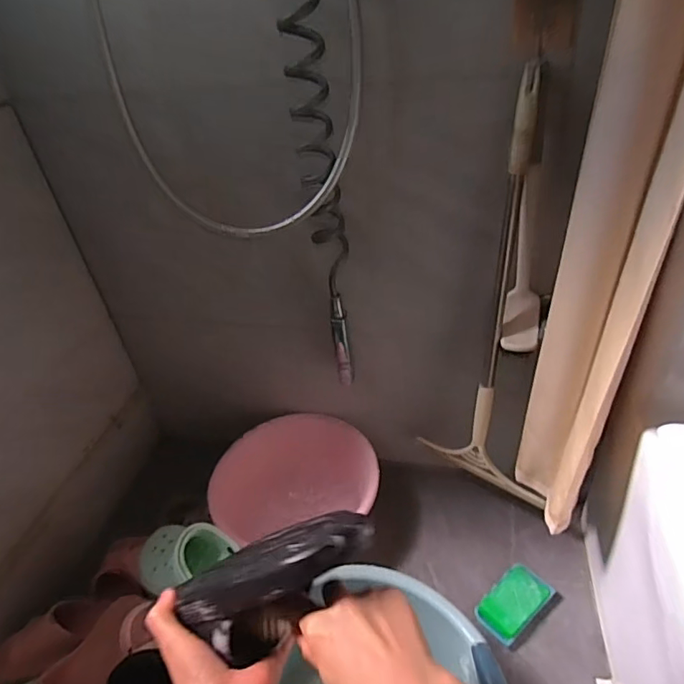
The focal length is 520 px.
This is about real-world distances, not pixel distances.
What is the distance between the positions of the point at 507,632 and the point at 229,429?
0.65 metres

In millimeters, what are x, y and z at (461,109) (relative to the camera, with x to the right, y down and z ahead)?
(150, -292, 651)

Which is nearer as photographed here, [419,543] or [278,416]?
[419,543]

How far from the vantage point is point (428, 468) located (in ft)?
3.36

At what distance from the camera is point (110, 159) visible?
31.41 inches

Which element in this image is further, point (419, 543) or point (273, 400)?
point (273, 400)

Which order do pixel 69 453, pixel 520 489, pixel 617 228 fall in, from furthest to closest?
1. pixel 69 453
2. pixel 520 489
3. pixel 617 228

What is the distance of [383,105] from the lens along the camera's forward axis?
64.3 cm

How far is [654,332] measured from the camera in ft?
2.01

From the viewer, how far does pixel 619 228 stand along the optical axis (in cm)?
53.3

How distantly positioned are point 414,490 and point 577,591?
31.4cm

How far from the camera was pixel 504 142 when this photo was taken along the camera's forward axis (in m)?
0.65

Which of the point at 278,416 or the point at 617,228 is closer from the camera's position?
the point at 617,228

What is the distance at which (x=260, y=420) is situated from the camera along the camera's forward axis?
1099 millimetres

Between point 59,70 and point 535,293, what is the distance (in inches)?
29.53

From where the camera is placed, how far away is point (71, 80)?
74.8cm

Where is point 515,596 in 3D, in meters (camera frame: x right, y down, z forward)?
(0.278, 0.406, 0.827)

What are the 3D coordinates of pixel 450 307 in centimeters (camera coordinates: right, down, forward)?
(18.2, -5.7, 87.0)

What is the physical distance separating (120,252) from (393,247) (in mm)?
480

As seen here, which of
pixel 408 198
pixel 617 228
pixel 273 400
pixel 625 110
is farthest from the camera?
pixel 273 400

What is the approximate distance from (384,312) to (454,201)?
9.39 inches

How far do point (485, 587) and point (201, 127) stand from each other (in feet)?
2.76

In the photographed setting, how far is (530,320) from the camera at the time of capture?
75.4cm
